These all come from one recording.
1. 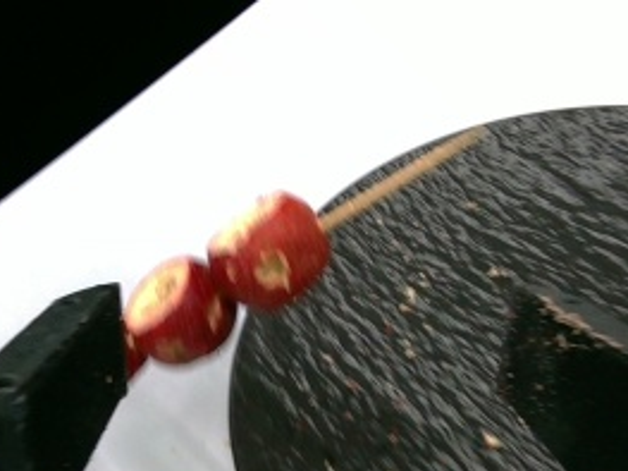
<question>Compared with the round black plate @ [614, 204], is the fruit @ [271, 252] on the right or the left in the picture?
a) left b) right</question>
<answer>a)</answer>
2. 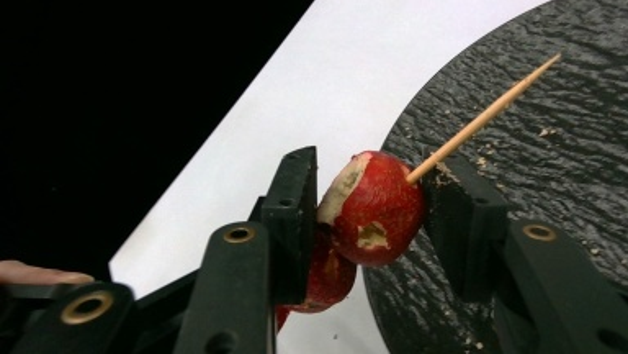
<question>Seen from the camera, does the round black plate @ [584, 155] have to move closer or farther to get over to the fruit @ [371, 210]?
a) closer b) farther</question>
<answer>a)</answer>
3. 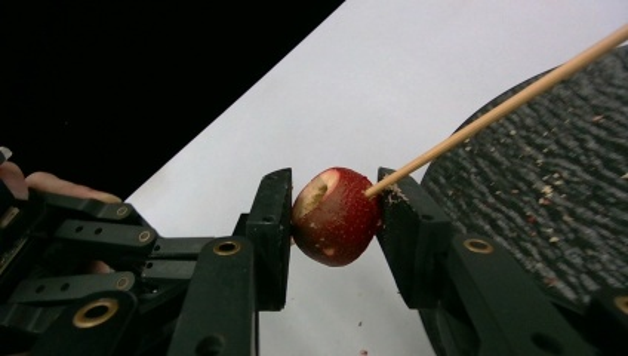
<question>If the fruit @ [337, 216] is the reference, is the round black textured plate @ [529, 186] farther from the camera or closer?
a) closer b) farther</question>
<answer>b)</answer>
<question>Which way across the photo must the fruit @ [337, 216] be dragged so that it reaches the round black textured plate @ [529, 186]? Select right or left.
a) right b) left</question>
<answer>a)</answer>
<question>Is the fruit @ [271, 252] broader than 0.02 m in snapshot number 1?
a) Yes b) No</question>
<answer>a)</answer>
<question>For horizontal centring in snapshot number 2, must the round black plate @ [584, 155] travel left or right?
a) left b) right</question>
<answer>a)</answer>
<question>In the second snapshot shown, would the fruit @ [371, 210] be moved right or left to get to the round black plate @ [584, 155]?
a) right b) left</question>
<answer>a)</answer>
